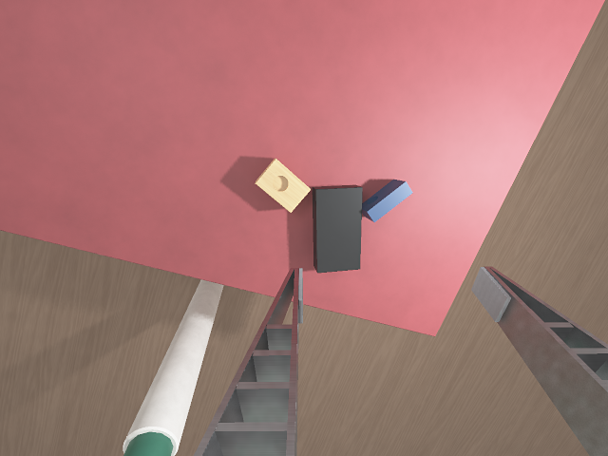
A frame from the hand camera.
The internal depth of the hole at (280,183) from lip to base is 0.6 cm.
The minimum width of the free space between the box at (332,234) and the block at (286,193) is 0.8 cm.
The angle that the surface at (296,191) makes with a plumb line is 90 deg.
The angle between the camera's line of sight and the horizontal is 73 deg.
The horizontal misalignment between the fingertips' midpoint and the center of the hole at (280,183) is 2.3 cm.
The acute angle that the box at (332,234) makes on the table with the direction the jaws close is 89 deg.
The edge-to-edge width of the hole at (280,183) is 2.2 cm.
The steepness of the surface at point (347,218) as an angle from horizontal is 0 deg.
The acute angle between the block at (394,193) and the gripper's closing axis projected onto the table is 37 deg.
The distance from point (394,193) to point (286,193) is 15.9 cm.
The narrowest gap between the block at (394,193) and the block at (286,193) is 8.9 cm.
